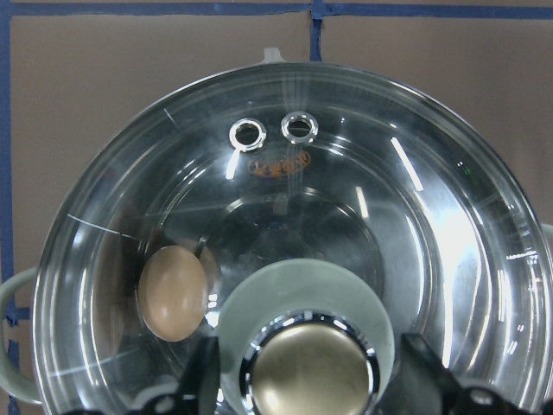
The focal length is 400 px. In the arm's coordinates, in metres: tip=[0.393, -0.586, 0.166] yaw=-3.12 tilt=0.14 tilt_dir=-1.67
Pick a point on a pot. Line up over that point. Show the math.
Pot: at (346, 215)
Where the gripper would land: (308, 355)
Error right in the picture ≈ 0.036 m
Error up in the picture ≈ 0.057 m
Picture right, in the arm's axes = (cos(yaw), sin(yaw)) = (cos(-3.12), sin(-3.12)) = (-1.000, -0.022)
Picture up, in the arm's axes = (-sin(yaw), cos(yaw)) = (0.022, -1.000)
Move = error right * picture right + error up * picture up = 0.036 * (-1.000, -0.022) + 0.057 * (0.022, -1.000) = (-0.035, -0.058) m
Goal = tip + move = (0.393, -0.586) + (-0.035, -0.058) = (0.358, -0.644) m
Length of the move = sqrt((-0.035)^2 + (-0.058)^2) = 0.068 m
Lined up before moving (within 0.02 m)? 0.068 >= 0.02, so no
